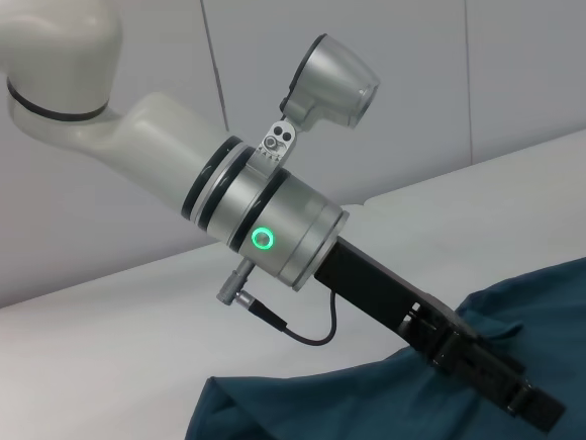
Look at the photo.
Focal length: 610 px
Q1. Guess how far the spot at pixel (519, 73) is from the lens.
A1. Roughly 36.4 inches.

Q2. i need the depth for the spot at pixel (373, 241)
A2. Approximately 29.7 inches.

Q3. Could you check if the spot at pixel (71, 383) is closer to the camera than 36 inches? Return a boolean.
A3. true

Q4. Is the spot at pixel (160, 313) less than 70 inches from the camera? Return a boolean.
A4. true

